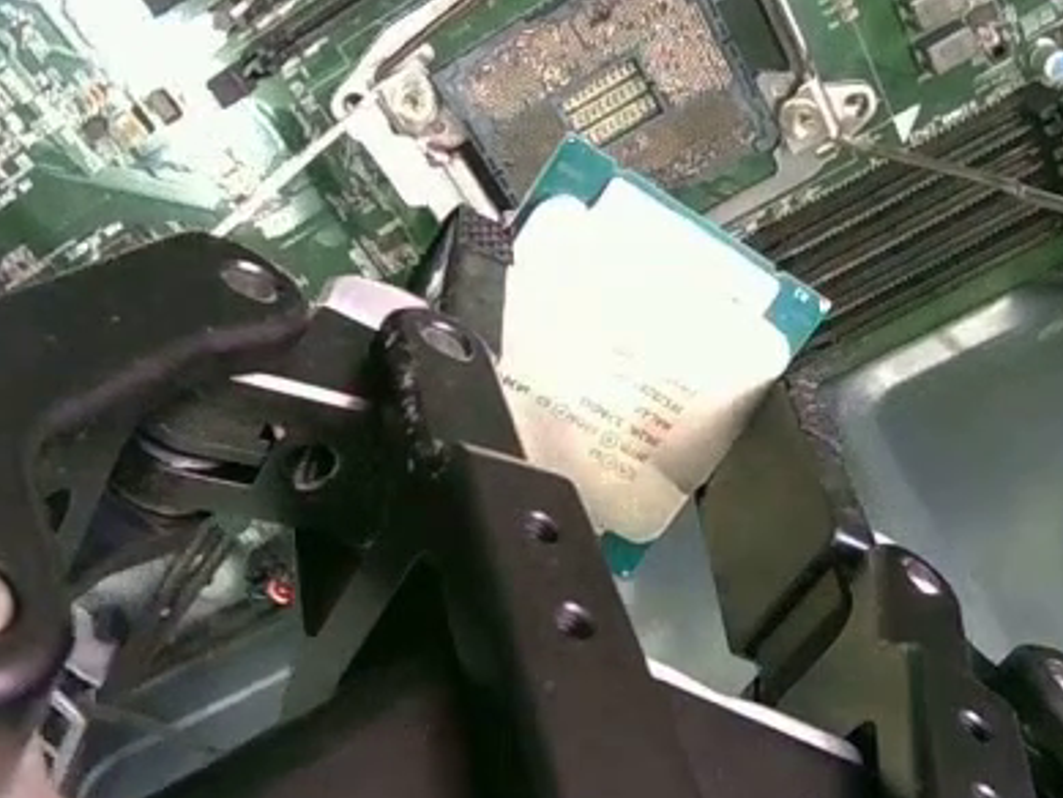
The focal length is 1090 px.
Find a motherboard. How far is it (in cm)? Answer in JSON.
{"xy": [299, 9], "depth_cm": 22.2}
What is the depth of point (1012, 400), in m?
0.247
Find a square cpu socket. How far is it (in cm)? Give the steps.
Pixel: (627, 64)
Endpoints: (484, 158), (730, 38)
Size in the image = sqrt((730 - 484)^2 + (158 - 38)^2) = 274 px
Actual size: about 5.8 cm
Distance from the camera = focal length * actual size / size in the image = 1090 * 5.8 / 274 = 23.1 cm
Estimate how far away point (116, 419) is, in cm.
8.7
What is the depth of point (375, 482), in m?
0.109
